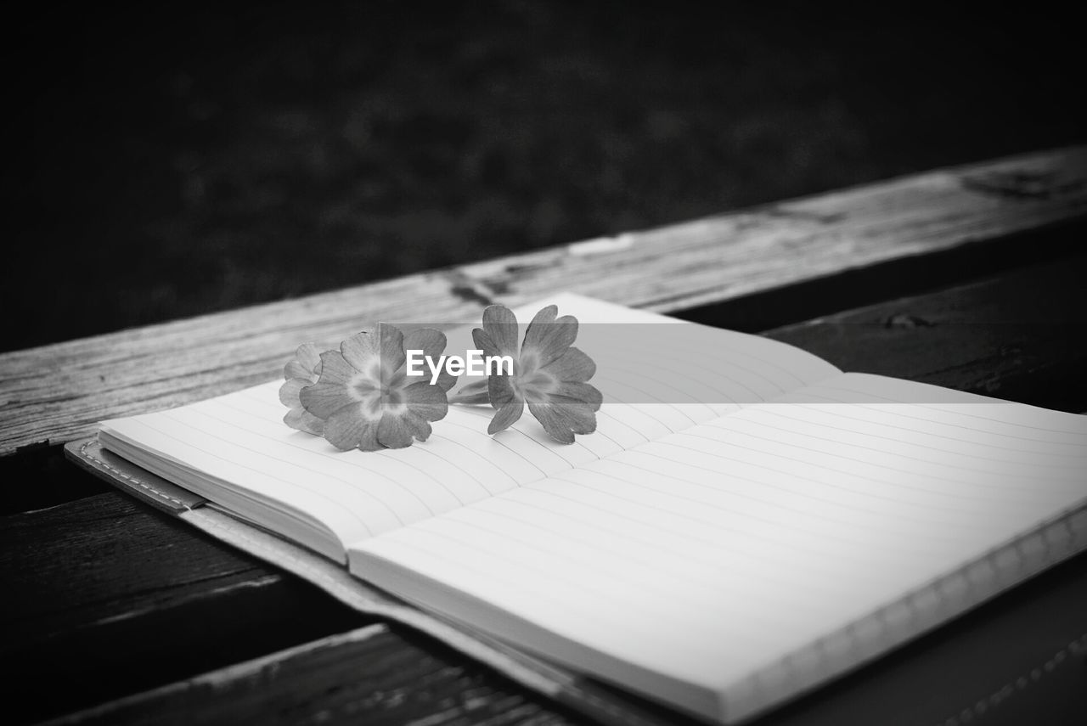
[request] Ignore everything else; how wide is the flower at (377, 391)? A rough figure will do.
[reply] 3 cm
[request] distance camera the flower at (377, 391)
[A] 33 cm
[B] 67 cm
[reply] [A] 33 cm
